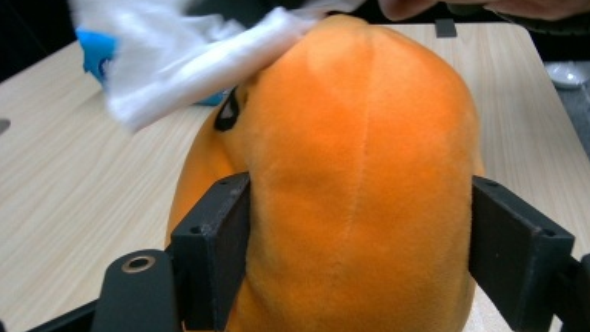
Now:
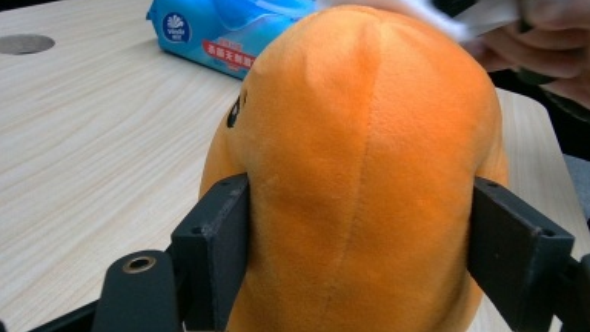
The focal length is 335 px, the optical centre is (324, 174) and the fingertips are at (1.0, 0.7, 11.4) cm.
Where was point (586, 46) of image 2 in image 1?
out of view
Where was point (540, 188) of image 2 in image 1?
[526, 128]
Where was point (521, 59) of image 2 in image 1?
out of view
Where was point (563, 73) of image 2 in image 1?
out of view
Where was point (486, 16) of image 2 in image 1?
out of view
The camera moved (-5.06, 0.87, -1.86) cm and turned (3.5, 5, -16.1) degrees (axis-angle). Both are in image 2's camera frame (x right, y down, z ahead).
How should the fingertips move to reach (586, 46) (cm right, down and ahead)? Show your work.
Same point in image 1: out of view, so can't triangulate
Depth by eye ≈ 17.8 cm
Right of the camera ≈ 14.1 cm
Down from the camera ≈ -6.8 cm
Offset = (right, down, depth) - fingertips = (14.1, -6.8, 17.8) - (1.0, 0.7, 11.4) = (13.1, -7.5, 6.4) cm
If I closed now, would that point be between the fingertips? no
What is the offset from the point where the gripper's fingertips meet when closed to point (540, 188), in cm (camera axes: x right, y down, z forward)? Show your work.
Same point in image 1: (526, 128)
Lens distortion: small
Without the rotation = (526, 128) rotated by (-3.5, -5, 16.1) degrees = (490, 201)
Parallax in x = 490 - 540 = -50 px
Pixels from centre = 490 - 324 = 166 px
Depth = (focal length · move right - pixels from centre · move ahead) / parallax = (335 · (-5.06) - 166 · (-1.86)) / (-50) = (-1695.1 - (-308.76)) / (-50) = -1386.34 / (-50) = 27.7 cm
Right of the camera ≈ 18.0 cm
Down from the camera ≈ 1.2 cm
Offset = (right, down, depth) - fingertips = (18.0, 1.2, 27.7) - (1.0, 0.7, 11.4) = (17.0, 0.5, 16.3) cm
If I closed now, would that point be between the fingertips? no
